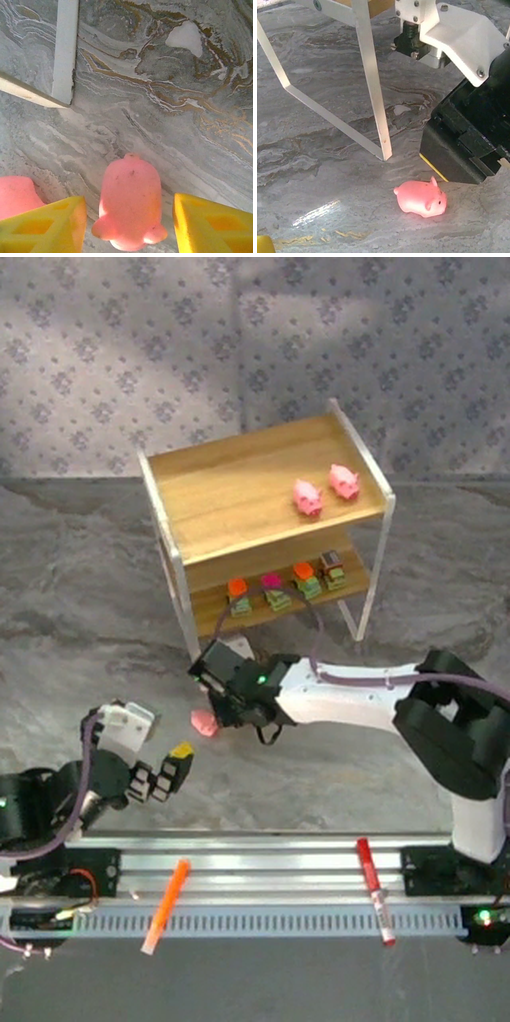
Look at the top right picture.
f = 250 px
- What planar nudge makes the fingers point straight at the white shelf leg at pixel (x=370, y=76) in m?
- left: 0.019 meters; up: 0.043 meters
- Forward gap along the gripper's axis between gripper tips and the white shelf leg at pixel (x=370, y=76) in m?
- 0.125 meters
